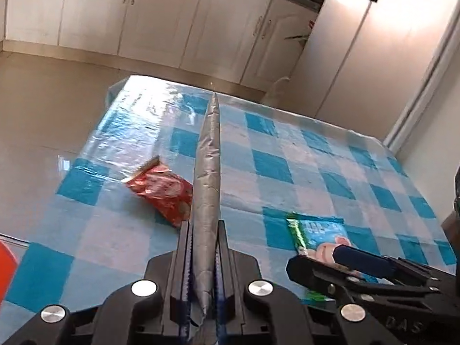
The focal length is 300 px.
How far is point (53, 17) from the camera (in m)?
1.503
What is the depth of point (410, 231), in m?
0.367
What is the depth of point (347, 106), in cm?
96.5
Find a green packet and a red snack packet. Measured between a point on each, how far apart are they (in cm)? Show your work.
Green packet: pixel (316, 236), depth ≈ 28.0 cm
Red snack packet: pixel (154, 181), depth ≈ 27.2 cm
Difference across the image ≈ 17.1 cm
Depth difference = 28.0 - 27.2 = 0.8 cm
Total distance = sqrt(difference across the image^2 + depth difference^2) = sqrt(17.1^2 + 0.8^2) = 17.1 cm
